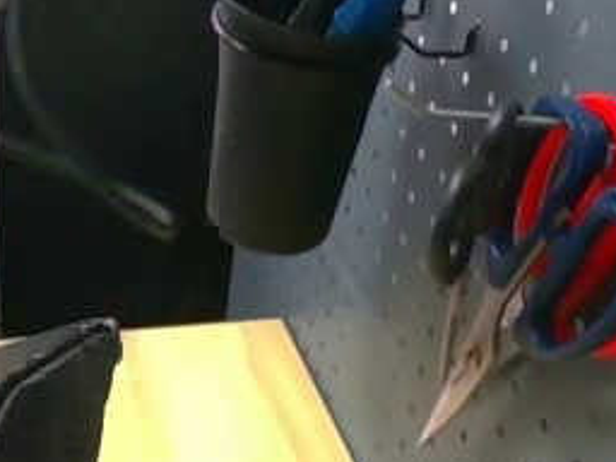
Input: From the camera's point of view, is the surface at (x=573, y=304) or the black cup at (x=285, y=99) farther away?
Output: black cup at (x=285, y=99)
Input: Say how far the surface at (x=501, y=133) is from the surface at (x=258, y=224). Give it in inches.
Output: 6.6
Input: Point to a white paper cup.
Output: not in this picture
